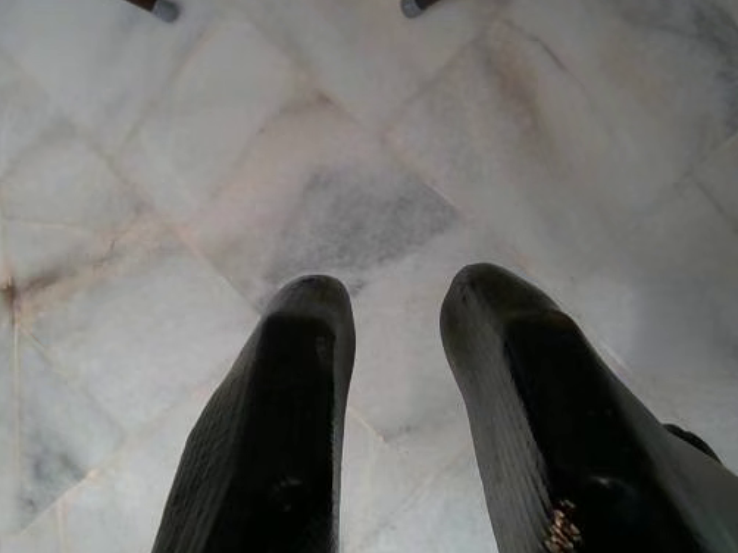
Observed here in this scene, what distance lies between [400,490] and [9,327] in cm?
56.6

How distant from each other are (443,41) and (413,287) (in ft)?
0.994

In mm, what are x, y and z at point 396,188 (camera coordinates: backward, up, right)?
(-714, 105, 32)

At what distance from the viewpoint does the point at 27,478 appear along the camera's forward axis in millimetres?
781

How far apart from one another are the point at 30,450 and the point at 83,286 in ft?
0.745

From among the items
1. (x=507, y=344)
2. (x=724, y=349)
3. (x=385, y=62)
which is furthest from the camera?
(x=385, y=62)

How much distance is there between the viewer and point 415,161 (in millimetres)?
712

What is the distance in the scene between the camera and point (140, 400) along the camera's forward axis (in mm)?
757

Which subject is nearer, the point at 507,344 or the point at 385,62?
the point at 507,344

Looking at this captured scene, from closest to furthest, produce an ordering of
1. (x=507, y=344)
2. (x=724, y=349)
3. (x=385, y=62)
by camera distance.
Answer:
(x=507, y=344) → (x=724, y=349) → (x=385, y=62)

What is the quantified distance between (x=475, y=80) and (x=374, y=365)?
1.181 feet

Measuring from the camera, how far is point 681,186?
65.9 cm

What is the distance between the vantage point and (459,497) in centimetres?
67.1

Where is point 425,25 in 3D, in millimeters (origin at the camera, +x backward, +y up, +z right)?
(-726, 310, 70)

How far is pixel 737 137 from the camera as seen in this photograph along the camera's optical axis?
25.78 inches

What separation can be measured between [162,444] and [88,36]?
57.3 centimetres

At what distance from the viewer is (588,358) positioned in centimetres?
7.0

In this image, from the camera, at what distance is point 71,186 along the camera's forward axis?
802 millimetres

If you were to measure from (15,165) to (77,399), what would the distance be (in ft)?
1.124

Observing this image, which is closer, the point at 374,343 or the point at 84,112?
the point at 374,343

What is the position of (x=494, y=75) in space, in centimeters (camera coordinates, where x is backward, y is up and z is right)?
(-70.5, 23.9, 15.0)

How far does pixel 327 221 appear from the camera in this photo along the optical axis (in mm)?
726

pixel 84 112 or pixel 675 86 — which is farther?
pixel 84 112
